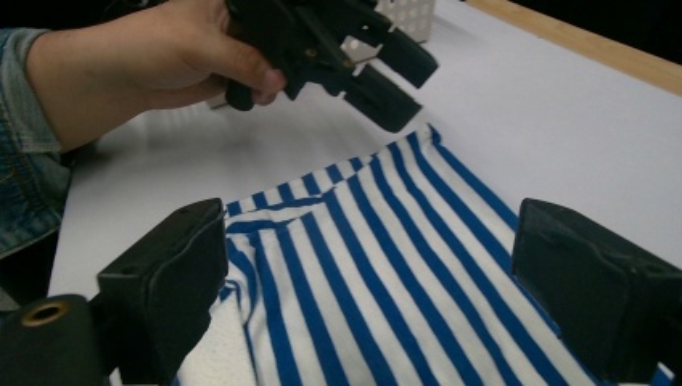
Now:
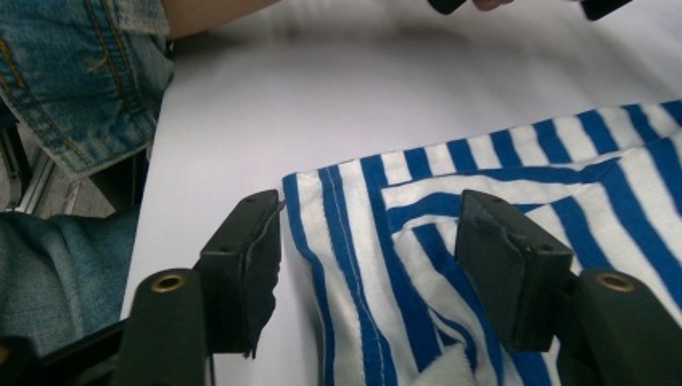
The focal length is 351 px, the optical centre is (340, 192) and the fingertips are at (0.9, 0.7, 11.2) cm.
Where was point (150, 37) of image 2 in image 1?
[46, 154]
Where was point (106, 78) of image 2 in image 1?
[14, 186]
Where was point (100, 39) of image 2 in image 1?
[8, 161]
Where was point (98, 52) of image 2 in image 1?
[7, 169]
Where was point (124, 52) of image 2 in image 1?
[27, 166]
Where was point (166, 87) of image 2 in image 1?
[67, 189]
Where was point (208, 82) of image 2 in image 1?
[100, 183]
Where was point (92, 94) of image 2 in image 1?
[2, 199]
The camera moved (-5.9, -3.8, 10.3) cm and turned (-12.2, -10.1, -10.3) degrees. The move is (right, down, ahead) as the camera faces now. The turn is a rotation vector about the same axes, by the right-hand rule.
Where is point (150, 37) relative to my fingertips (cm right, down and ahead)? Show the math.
In image 1: (46, 154)
Lens distortion: small, but the point shifts too little to triangulate reliably
Depth by eye ~ 17.8 cm
Right of the camera ~ -9.7 cm
Down from the camera ~ -8.0 cm
Offset = (right, down, depth) - fingertips = (-9.7, -8.0, 17.8) - (0.9, 0.7, 11.2) = (-10.6, -8.7, 6.6) cm
Between the fingers? no
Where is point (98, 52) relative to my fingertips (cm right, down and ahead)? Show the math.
In image 1: (7, 169)
Lens distortion: small, but the point shifts too little to triangulate reliably
Depth by eye ~ 16.5 cm
Right of the camera ~ -11.5 cm
Down from the camera ~ -6.7 cm
Offset = (right, down, depth) - fingertips = (-11.5, -6.7, 16.5) - (0.9, 0.7, 11.2) = (-12.4, -7.4, 5.3) cm
Between the fingers? no
